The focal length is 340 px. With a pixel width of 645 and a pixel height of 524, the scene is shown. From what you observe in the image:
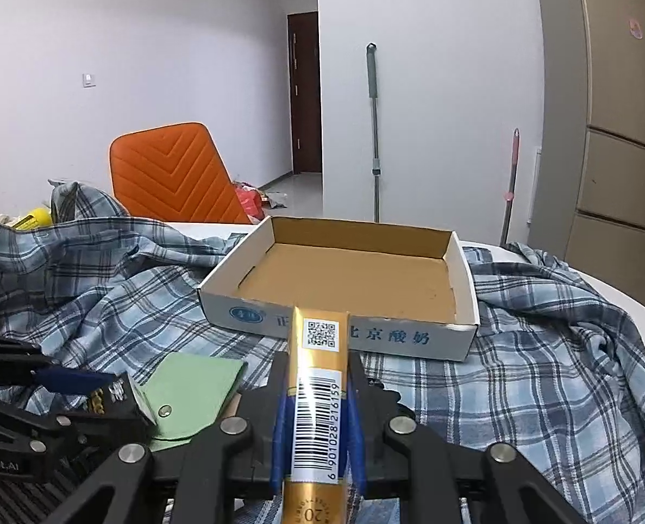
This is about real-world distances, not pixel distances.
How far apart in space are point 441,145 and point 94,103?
185.4 cm

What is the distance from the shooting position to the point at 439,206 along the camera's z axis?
1.38m

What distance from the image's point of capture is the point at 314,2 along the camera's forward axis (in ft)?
10.59

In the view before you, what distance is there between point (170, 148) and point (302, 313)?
984 millimetres

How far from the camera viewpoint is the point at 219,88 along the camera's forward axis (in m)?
2.58

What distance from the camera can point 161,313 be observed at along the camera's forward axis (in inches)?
12.67

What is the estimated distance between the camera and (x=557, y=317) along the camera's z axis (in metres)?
0.26

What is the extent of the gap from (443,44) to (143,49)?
185.6 centimetres

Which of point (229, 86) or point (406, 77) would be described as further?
point (229, 86)

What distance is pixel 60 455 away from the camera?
0.10 m

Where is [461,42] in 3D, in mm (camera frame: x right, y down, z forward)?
(564, -887, 1046)

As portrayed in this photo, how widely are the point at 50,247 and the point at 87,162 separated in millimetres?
1674

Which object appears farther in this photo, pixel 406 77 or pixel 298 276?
pixel 406 77

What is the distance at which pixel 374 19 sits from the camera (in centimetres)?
111.0

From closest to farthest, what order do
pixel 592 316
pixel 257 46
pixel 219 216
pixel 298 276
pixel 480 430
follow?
pixel 480 430, pixel 592 316, pixel 298 276, pixel 219 216, pixel 257 46

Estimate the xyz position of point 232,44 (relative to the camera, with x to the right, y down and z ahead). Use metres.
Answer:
(-0.824, -2.074, 2.598)

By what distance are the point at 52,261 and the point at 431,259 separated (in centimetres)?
46.5

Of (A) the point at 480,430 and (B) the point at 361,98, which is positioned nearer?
(A) the point at 480,430

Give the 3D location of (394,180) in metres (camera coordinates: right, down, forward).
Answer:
(0.313, -0.354, 1.396)

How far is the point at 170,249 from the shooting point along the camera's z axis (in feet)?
1.31

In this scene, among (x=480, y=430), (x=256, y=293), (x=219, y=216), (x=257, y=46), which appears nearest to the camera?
(x=480, y=430)

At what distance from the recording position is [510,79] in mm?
1044

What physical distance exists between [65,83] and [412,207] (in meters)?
1.91
